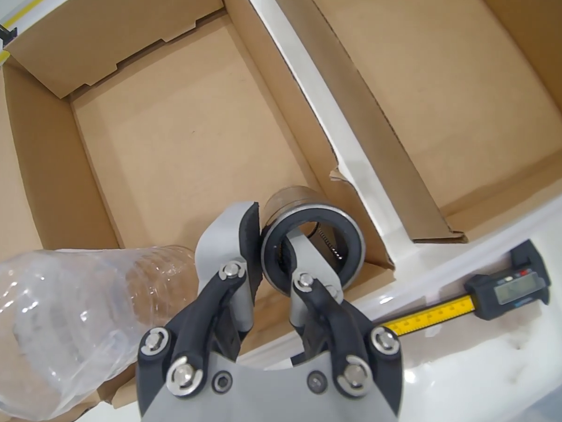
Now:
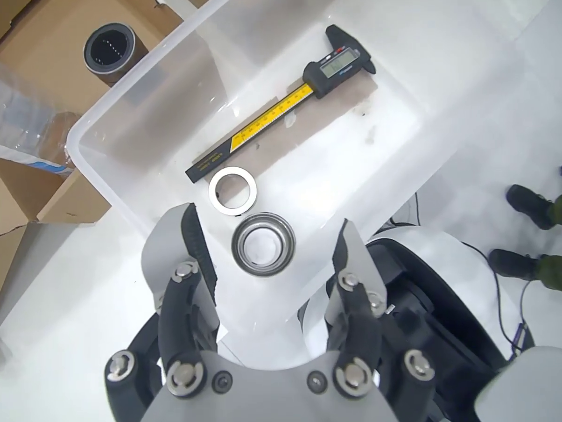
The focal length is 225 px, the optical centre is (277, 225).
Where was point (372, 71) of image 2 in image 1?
[545, 300]
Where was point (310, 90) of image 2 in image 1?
[471, 307]
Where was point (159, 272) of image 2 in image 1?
moved
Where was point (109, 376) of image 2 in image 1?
on the gripper
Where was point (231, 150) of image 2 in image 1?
hidden
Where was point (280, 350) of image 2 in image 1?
out of view
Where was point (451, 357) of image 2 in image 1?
out of view
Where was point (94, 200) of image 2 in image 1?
hidden
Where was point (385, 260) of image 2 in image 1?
hidden
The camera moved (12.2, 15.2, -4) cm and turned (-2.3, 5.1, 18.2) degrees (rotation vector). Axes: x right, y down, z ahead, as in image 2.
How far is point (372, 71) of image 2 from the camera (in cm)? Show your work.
In image 1: (545, 300)
Lens distortion: too large to triangulate
Depth by eye ~ 23.5 cm
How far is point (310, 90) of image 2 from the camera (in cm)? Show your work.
In image 1: (471, 307)
Lens distortion: too large to triangulate
Depth by eye ~ 23.3 cm
